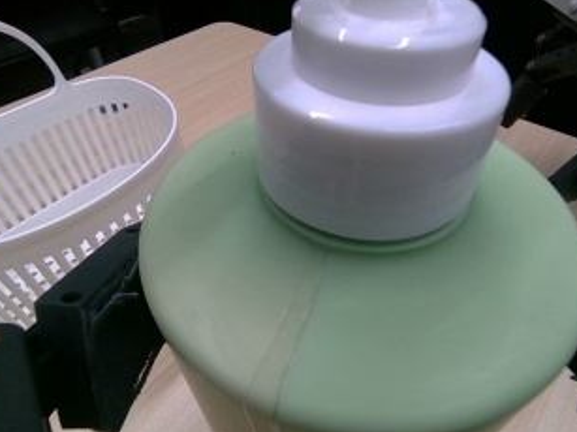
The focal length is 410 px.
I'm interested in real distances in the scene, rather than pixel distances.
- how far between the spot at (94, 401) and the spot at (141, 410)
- 18.3 centimeters
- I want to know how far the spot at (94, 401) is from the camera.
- 6.6 centimeters
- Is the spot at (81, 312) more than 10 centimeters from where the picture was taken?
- No
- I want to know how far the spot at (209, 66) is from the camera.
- 51.8 centimeters
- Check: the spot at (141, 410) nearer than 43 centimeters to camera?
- Yes
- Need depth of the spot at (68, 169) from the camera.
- 29.4 centimeters
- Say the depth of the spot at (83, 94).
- 28.1 centimeters
